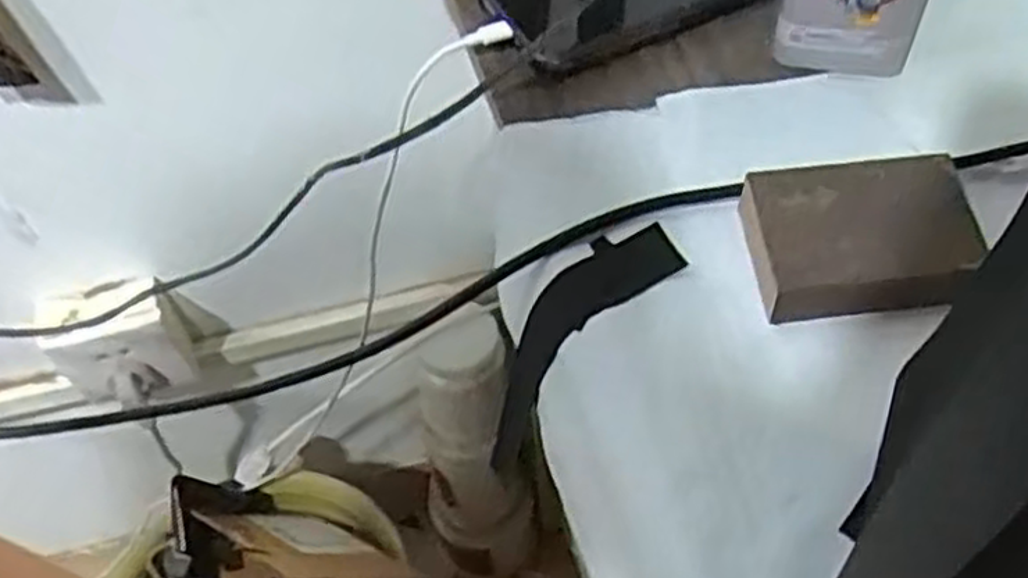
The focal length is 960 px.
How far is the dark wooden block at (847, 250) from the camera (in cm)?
43.8
